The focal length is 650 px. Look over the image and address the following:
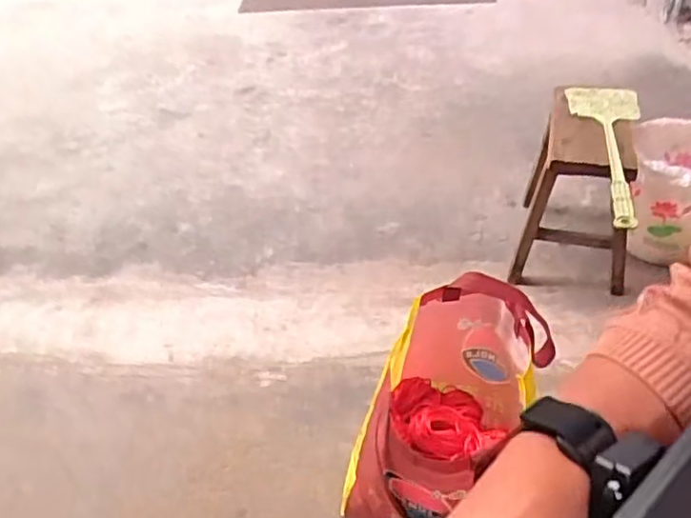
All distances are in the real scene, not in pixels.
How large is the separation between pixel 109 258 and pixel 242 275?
12.99 inches

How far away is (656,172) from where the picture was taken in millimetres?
1079

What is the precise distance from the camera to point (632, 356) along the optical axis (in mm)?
329

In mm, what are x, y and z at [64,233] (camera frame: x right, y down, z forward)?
(-649, -58, 1492)

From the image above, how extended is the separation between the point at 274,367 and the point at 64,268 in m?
0.584

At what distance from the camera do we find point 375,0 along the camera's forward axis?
84.93 inches

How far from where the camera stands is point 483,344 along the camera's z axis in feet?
2.834

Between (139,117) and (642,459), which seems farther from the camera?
(139,117)

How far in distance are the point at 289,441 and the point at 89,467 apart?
306 mm

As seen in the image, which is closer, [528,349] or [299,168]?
[528,349]

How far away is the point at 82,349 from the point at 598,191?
110.9 cm

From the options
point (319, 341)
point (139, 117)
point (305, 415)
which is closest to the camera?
point (305, 415)

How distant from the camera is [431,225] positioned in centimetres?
140.1

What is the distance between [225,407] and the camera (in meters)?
1.053

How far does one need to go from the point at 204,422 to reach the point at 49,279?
0.558m

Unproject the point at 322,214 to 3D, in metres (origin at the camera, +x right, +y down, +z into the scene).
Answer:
(-0.051, -0.100, 1.455)

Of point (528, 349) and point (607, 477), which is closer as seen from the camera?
point (607, 477)

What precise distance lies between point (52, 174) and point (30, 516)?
3.329ft

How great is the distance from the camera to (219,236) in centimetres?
144.0

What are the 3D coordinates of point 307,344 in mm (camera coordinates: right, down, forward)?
(-69, 153, 1163)

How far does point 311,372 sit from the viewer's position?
1104mm

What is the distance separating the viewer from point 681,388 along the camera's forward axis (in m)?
0.315

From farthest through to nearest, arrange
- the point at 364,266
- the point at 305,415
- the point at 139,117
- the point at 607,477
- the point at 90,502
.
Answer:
the point at 139,117, the point at 364,266, the point at 305,415, the point at 90,502, the point at 607,477
